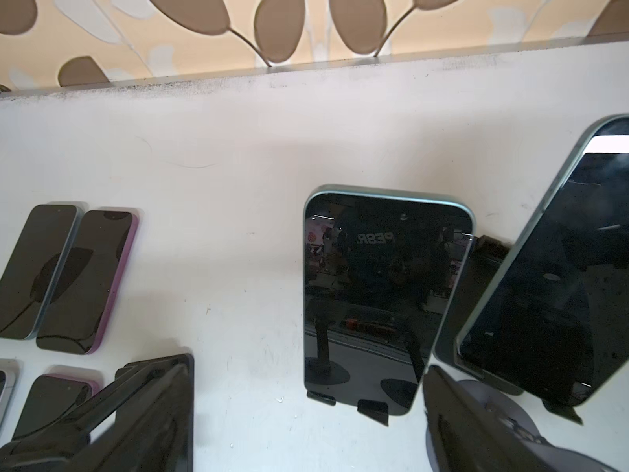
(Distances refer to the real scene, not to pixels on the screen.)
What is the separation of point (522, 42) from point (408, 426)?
18.69 inches

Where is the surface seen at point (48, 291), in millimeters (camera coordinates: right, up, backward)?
(-301, -58, -287)

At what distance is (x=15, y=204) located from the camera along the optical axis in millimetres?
343

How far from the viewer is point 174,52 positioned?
1.169 ft

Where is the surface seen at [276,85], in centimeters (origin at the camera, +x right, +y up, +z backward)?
(-5.7, 20.8, -38.3)

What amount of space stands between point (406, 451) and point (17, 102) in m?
0.705

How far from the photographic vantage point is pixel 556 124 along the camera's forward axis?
0.313 m

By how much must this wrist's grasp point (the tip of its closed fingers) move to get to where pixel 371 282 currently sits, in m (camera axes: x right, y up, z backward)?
(0.031, 0.028, -0.037)

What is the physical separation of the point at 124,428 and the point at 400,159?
12.53 inches

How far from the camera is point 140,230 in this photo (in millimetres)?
312

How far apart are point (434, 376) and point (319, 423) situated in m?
0.176

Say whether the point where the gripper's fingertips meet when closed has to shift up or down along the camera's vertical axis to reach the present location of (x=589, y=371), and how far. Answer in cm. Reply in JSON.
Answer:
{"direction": "down", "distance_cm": 2.5}

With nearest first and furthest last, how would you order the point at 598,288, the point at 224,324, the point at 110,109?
the point at 598,288
the point at 224,324
the point at 110,109

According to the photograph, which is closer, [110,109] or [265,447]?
[265,447]

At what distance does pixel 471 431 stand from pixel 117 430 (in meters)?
0.093

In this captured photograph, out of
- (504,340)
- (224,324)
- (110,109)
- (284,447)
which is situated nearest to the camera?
(504,340)

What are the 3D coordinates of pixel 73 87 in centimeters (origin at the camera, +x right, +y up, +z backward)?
(-37.0, 21.2, -38.4)

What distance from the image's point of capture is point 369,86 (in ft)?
1.191

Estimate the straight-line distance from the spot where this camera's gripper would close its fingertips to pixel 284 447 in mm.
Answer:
178

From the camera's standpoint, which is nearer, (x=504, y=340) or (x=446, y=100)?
(x=504, y=340)

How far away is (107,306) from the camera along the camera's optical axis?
27.7 centimetres

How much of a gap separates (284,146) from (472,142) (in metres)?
0.223

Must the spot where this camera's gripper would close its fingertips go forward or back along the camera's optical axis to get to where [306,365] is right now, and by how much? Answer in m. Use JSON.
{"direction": "forward", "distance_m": 0.075}

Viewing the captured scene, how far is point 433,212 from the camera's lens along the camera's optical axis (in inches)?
4.39

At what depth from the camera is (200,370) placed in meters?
0.253

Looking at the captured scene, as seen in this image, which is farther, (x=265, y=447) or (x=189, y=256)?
(x=189, y=256)

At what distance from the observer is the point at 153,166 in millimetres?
346
